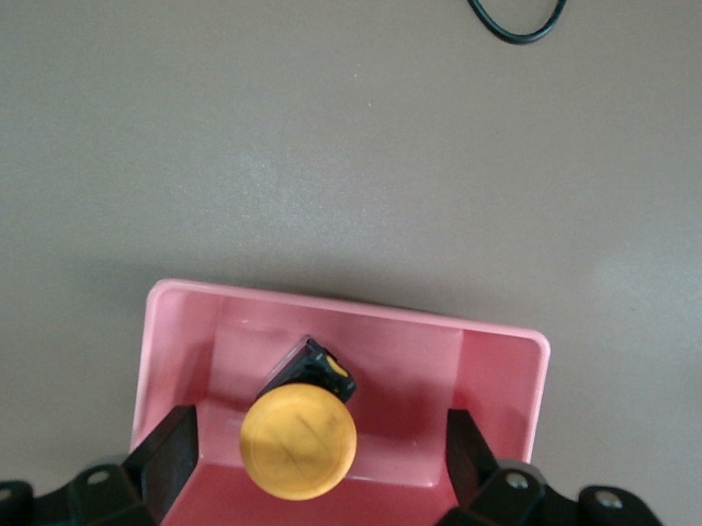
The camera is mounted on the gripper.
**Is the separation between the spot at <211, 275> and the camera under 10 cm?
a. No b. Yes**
a. No

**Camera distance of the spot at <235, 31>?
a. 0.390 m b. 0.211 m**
b. 0.211 m

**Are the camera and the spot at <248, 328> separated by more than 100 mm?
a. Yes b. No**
a. Yes

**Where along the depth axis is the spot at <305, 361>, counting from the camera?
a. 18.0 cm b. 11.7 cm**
a. 18.0 cm

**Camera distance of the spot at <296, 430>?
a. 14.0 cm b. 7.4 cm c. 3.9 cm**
a. 14.0 cm

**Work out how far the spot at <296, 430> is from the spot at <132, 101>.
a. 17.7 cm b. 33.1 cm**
a. 17.7 cm

